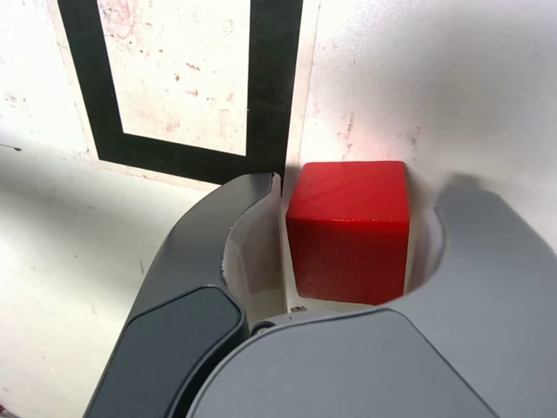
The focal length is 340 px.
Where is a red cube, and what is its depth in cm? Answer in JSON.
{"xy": [351, 228], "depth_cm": 11.0}
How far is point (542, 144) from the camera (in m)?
0.119
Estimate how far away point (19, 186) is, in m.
0.203
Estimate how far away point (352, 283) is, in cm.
12.3
